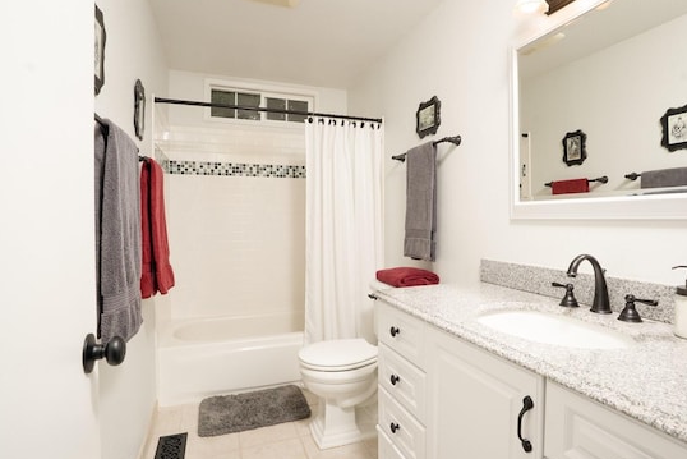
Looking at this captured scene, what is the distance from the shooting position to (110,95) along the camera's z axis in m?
1.41

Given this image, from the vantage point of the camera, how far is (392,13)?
2180mm

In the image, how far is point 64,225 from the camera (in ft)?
2.09

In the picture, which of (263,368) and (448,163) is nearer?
(448,163)

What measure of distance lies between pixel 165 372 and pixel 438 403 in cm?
196

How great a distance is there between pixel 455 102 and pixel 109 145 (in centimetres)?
158

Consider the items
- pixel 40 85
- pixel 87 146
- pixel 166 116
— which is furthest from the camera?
pixel 166 116

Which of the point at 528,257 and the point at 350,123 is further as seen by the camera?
the point at 350,123

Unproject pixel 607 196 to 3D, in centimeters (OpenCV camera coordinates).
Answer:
(89, -11, 120)

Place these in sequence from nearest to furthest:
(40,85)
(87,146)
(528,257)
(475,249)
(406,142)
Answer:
(40,85)
(87,146)
(528,257)
(475,249)
(406,142)

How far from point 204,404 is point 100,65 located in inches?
78.8

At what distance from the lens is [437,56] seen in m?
2.09

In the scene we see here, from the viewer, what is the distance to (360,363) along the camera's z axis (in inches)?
74.4

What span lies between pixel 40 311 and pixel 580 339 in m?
1.29

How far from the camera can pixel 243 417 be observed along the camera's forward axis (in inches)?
87.5

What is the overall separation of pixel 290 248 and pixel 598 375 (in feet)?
9.54

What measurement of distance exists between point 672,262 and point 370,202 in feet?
5.64

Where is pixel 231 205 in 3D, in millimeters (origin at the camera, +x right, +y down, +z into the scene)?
(-948, -209, 3244)

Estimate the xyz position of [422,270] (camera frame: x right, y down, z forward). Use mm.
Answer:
(447, 230, 2066)

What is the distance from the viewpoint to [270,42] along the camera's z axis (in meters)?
2.57

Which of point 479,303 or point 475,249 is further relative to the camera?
point 475,249

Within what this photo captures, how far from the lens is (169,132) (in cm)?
304

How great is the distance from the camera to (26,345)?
51cm
